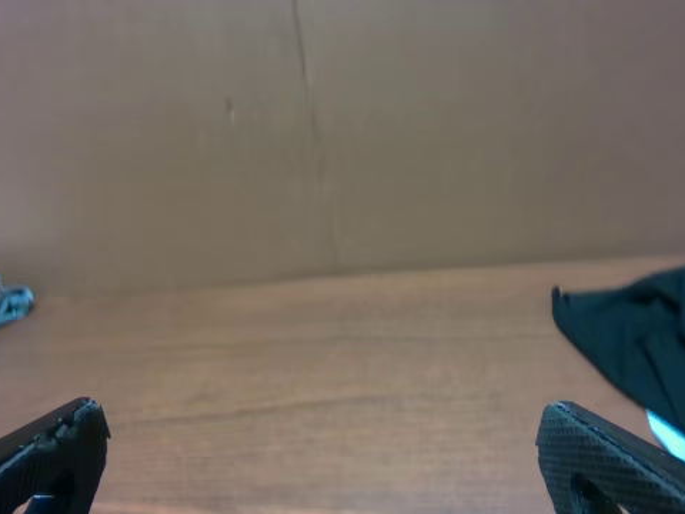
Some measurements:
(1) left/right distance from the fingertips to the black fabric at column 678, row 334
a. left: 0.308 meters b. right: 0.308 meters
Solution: b
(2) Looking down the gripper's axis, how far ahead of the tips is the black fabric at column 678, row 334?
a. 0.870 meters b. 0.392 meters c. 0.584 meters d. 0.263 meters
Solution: d
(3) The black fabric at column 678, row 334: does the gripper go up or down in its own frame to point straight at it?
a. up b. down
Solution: b
